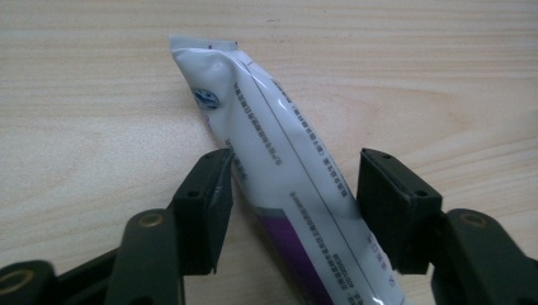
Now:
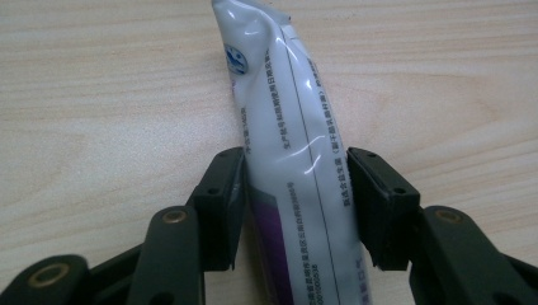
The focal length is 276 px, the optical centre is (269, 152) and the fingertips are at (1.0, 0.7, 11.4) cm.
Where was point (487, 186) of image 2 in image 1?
[460, 185]
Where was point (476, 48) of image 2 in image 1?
[447, 70]
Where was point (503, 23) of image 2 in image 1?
[466, 51]
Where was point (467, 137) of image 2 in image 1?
[442, 144]
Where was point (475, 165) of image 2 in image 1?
[449, 168]
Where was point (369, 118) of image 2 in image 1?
[364, 126]
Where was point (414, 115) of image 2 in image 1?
[400, 123]
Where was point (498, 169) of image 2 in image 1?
[467, 171]
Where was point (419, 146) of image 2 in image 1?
[404, 151]
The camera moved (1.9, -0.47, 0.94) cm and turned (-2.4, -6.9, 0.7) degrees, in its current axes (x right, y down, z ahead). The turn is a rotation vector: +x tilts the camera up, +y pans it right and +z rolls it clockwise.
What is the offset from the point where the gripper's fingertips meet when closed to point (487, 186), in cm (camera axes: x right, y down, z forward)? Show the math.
In image 1: (460, 185)
Lens distortion: small
With the camera's turn undone = (460, 185) rotated by (2.4, 6.9, -0.7) degrees = (513, 173)
Parallax in x = 513 - 487 = 26 px
Pixels from centre = 513 - 269 = 244 px
Depth = (focal length * move right - pixels from centre * move ahead) / parallax = (276 * 1.9 - 244 * 0.94) / 26 = (524.4 - 229.36) / 26 = 295.04 / 26 = 11.3 cm
Right of the camera ≈ 9.1 cm
Down from the camera ≈ 1.4 cm
Offset = (right, down, depth) - fingertips = (9.1, 1.4, 11.3) - (1.0, 0.7, 11.4) = (8.1, 0.7, -0.1) cm
Is that point where the fingertips would close? no
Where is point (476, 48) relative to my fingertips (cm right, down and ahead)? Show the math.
In image 1: (447, 70)
Lens distortion: small
With the camera's turn undone = (447, 70) rotated by (2.4, 6.9, -0.7) degrees = (500, 46)
Parallax in x = 500 - 476 = 24 px
Pixels from centre = 500 - 269 = 231 px
Depth = (focal length * move right - pixels from centre * move ahead) / parallax = (276 * 1.9 - 231 * 0.94) / 24 = (524.4 - 217.14) / 24 = 307.26 / 24 = 12.8 cm
Right of the camera = (x - centre x) * depth / focal length = (476 - 269) * 12.8 / 276 = 9.6 cm
Down from the camera = (y - centre y) * depth / focal length = (48 - 152) * 12.8 / 276 = -4.8 cm
Offset = (right, down, depth) - fingertips = (9.6, -4.8, 12.8) - (1.0, 0.7, 11.4) = (8.6, -5.5, 1.4) cm
Is that point where the fingertips would close? no
